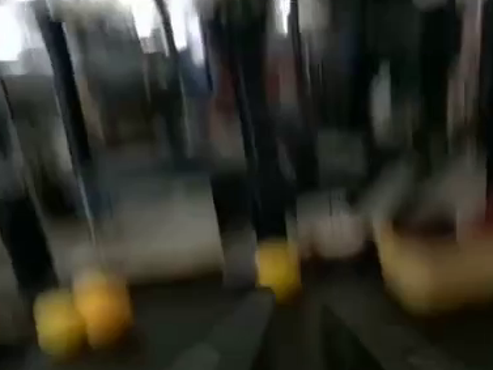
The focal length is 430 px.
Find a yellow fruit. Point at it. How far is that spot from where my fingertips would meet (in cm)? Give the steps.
Where the fingertips would meet: pixel (297, 304), depth: about 11.0 cm
Yellow fruit: pixel (276, 256), depth: about 63.9 cm
Ahead = object depth - fingertip depth = 63.9 - 11.0 = 52.9 cm
Right of the fingertips: about 1.7 cm
Down from the fingertips: about 2.1 cm
Straight-line distance = sqrt(ahead^2 + right^2 + down^2) = sqrt(52.9^2 + 1.7^2 + 2.1^2) = 53.0 cm
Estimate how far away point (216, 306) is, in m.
0.61
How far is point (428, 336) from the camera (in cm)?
47.7
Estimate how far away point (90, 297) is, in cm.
58.0
